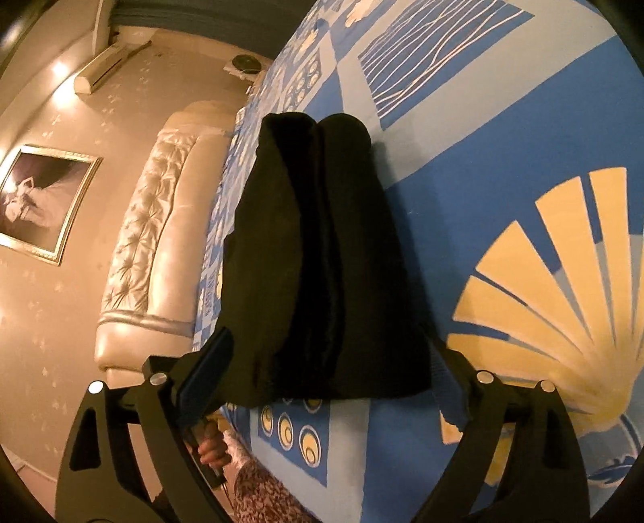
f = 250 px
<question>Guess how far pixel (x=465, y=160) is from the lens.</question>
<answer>About 3.9 inches.</answer>
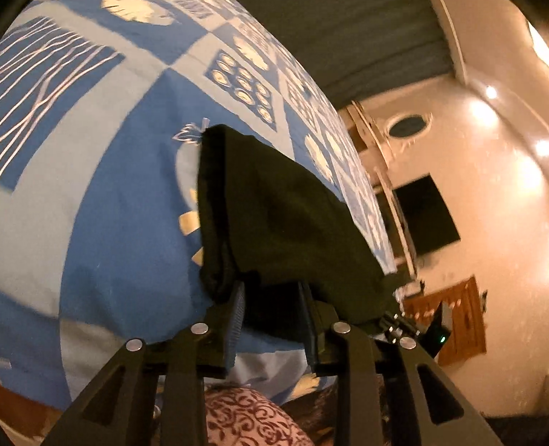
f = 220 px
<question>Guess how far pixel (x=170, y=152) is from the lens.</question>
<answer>About 5.5 inches.</answer>
